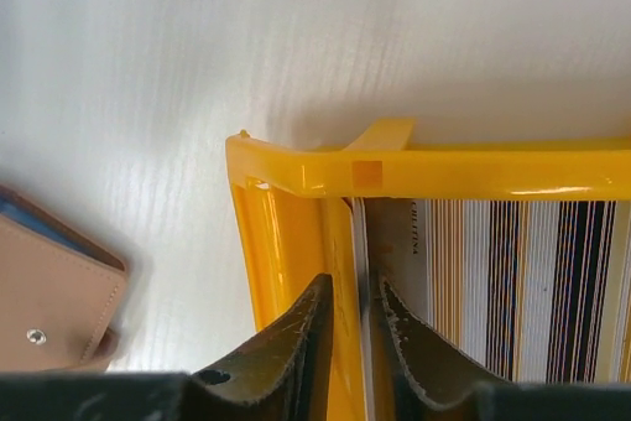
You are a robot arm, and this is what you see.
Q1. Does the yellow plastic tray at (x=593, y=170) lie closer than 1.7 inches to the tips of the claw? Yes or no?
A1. no

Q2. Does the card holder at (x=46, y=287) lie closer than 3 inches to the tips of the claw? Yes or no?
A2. no

